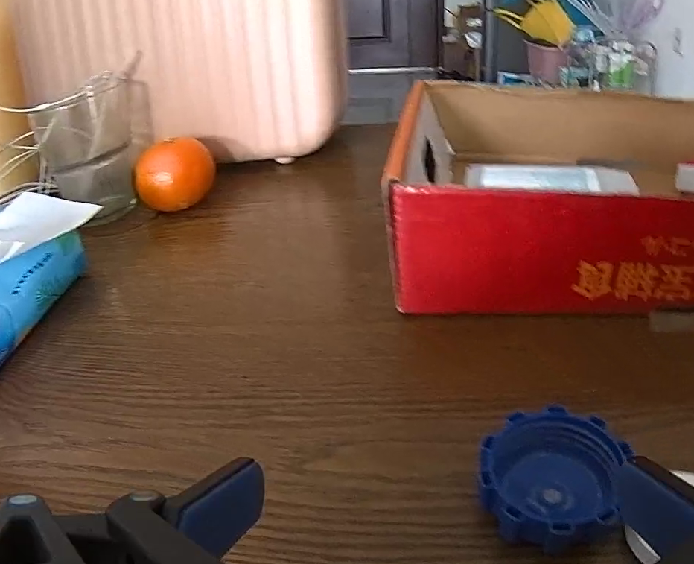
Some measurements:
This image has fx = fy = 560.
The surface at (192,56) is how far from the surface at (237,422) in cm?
32.7 cm
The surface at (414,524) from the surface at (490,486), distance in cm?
3.2 cm
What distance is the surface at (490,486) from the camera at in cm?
16.3 cm
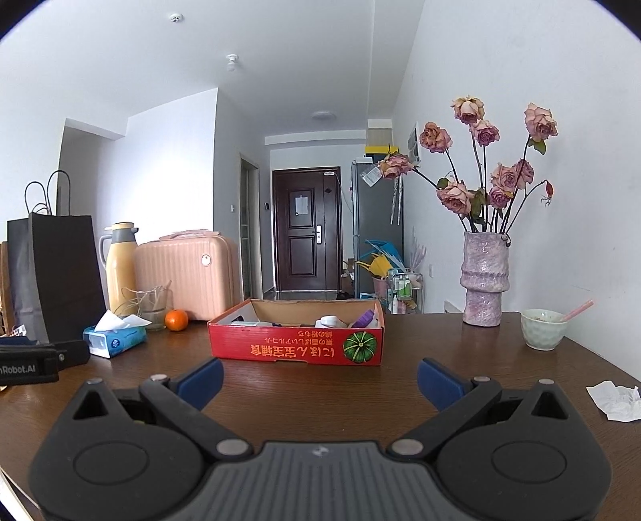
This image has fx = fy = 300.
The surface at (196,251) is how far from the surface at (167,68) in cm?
267.4 cm
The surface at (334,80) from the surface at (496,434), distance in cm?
350.3 cm
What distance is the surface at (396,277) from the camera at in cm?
221.5 cm
